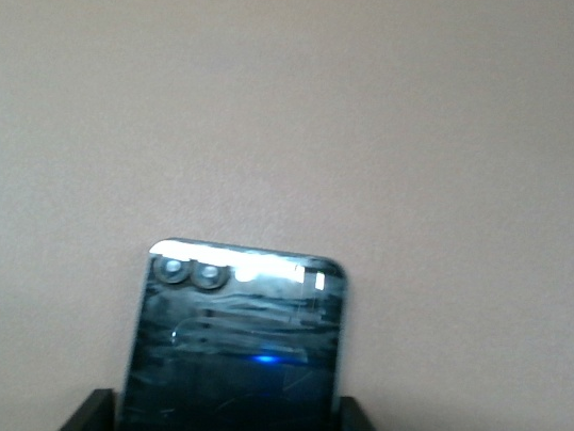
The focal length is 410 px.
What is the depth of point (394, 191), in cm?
16.3
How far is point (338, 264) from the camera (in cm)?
15.0
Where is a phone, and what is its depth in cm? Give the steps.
Position in the image: (227, 406)
Edge pixels: (132, 355), (334, 385)
Size in pixels = sqrt((334 - 132)^2 + (385 - 355)^2) = 204 px
True size: about 7.1 cm
Distance from the camera = focal length * true size / size in pixels = 410 * 7.1 / 204 = 14.3 cm
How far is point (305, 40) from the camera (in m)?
0.179
